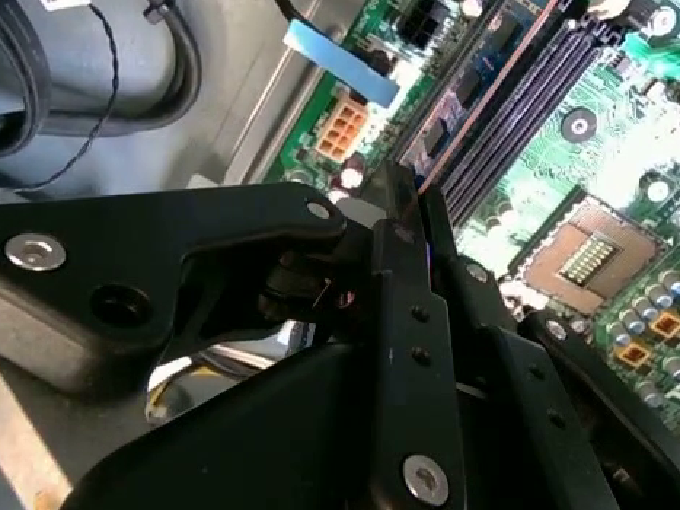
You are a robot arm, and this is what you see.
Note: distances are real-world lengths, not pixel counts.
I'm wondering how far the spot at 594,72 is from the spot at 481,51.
About 1.5 inches
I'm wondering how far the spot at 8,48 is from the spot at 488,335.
About 5.8 inches
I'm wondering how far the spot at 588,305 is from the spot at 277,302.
About 6.1 inches
